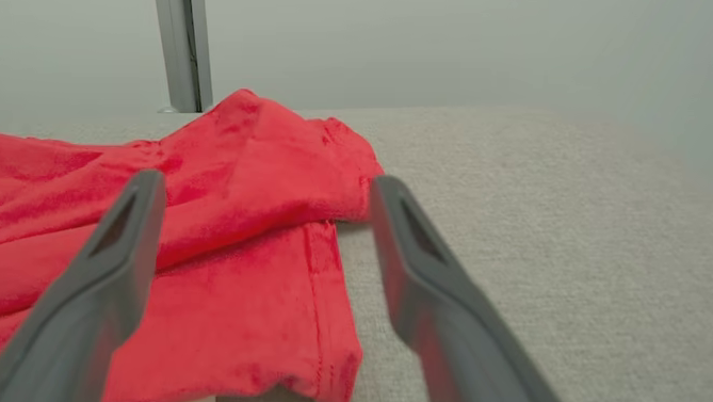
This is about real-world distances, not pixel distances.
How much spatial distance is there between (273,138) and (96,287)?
0.789ft

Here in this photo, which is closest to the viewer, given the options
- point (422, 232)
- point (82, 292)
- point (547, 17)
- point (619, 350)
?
point (82, 292)

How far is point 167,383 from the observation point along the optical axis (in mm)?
196

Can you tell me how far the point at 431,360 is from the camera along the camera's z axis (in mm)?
81

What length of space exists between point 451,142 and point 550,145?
0.240 feet

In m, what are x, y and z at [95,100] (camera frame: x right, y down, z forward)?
(-0.377, -0.144, 0.696)

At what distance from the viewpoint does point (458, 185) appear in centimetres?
34.9

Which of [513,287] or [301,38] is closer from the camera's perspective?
[513,287]

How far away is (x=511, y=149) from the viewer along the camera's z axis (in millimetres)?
399

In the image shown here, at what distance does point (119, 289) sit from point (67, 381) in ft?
0.06

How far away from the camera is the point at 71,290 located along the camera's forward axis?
72 millimetres

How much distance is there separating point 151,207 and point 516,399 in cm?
6.4

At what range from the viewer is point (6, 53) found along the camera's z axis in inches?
25.26

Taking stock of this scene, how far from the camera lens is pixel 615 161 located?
0.40m

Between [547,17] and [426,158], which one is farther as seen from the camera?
[547,17]

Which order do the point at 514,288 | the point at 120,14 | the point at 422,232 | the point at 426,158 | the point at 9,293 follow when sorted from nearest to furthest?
the point at 422,232
the point at 9,293
the point at 514,288
the point at 426,158
the point at 120,14

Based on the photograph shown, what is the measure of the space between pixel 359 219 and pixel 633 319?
13.4cm

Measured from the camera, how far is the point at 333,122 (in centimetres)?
36.9

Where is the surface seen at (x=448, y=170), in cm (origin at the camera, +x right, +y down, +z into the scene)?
(6.0, -2.2, 36.3)

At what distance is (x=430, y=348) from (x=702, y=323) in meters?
0.23

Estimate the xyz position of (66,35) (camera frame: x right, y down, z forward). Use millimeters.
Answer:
(-393, -225, 641)

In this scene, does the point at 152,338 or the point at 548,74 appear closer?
the point at 152,338

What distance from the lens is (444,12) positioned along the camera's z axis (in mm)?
689
